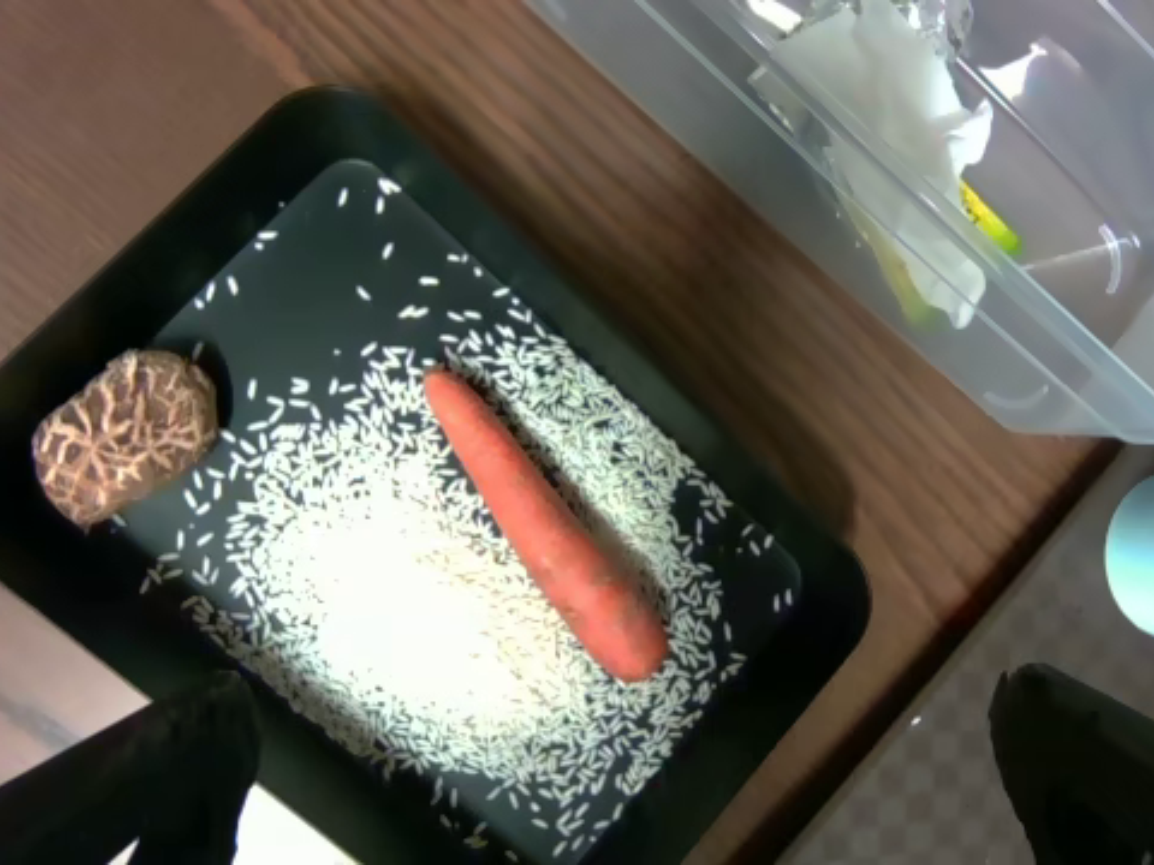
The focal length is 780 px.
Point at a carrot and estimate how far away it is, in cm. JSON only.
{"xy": [599, 601], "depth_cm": 27.7}
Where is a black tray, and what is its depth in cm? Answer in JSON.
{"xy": [70, 573], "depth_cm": 26.4}
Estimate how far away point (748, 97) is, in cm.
24.7
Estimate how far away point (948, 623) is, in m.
0.34
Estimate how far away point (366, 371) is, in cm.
29.0
